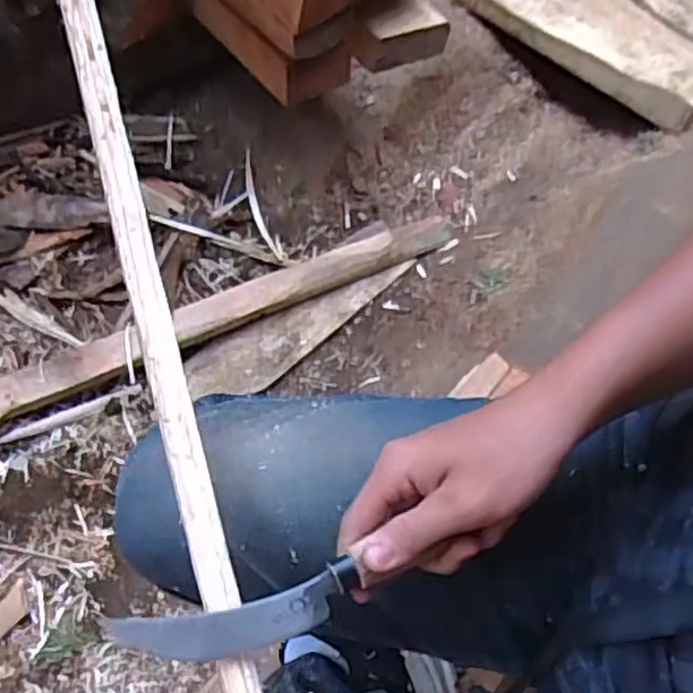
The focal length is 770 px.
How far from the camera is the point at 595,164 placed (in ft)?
5.12

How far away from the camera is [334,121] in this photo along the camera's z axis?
1.44m

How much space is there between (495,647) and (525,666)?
0.02 meters

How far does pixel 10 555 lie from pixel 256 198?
71.1cm

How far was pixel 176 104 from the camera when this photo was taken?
4.536ft

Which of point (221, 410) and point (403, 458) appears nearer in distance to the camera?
point (403, 458)

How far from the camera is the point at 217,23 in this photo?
4.095 ft

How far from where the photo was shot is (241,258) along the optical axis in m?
1.33

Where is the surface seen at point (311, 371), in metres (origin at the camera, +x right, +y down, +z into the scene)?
(-0.061, 0.050, 1.268)

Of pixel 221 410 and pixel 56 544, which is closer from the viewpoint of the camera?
pixel 221 410

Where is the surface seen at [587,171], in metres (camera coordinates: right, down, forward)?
(0.439, -0.307, 1.553)

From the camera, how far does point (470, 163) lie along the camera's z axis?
5.106ft

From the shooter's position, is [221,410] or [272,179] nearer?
[221,410]

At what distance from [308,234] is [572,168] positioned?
0.54 metres

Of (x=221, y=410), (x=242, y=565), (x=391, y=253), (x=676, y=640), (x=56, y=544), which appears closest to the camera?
(x=676, y=640)

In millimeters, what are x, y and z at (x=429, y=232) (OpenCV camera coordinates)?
(141, -188, 1441)

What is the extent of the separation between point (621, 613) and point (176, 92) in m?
1.19

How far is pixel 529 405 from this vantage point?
1.268 ft

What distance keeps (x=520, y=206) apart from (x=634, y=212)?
193mm

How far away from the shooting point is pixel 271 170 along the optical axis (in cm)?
137.8

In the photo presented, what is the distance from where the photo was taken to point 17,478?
1.03 m

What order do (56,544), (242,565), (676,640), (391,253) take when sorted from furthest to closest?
1. (391,253)
2. (56,544)
3. (242,565)
4. (676,640)

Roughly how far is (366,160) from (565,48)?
44.8 cm
